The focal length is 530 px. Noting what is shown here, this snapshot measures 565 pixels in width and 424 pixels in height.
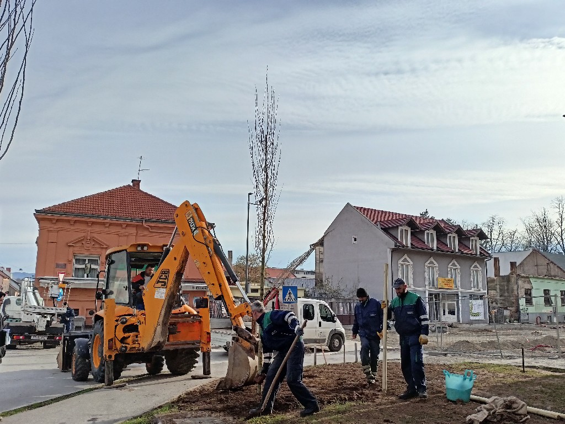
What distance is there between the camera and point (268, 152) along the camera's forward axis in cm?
1316

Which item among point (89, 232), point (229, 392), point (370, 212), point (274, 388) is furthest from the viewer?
point (370, 212)

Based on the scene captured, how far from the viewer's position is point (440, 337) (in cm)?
2348

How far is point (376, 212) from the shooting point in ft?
154

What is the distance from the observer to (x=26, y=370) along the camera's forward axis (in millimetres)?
14406

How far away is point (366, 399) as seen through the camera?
8.53m

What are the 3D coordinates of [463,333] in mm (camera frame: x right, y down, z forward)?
(10455, 7007, 30875)

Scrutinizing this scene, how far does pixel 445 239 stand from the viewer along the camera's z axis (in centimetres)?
4659

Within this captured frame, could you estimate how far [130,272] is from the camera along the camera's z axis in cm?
1148

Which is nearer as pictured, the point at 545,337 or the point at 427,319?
the point at 427,319

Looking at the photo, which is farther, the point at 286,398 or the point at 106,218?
the point at 106,218

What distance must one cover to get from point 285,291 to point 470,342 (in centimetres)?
998

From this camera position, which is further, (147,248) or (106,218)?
(106,218)

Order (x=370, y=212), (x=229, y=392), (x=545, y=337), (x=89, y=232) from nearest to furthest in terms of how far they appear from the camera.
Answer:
(x=229, y=392), (x=545, y=337), (x=89, y=232), (x=370, y=212)

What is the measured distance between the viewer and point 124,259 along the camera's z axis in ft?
37.7

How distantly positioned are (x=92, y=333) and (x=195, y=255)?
3923 millimetres

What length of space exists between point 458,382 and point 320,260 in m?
40.6

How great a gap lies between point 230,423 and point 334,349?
44.2ft

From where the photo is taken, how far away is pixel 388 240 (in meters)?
41.4

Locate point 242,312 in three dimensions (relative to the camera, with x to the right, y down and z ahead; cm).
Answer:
(-70, 174, 927)

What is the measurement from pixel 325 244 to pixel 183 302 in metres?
35.5

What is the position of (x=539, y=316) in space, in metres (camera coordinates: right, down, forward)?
(22.31, 9.08, 46.34)

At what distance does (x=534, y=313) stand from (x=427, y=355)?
3543 cm
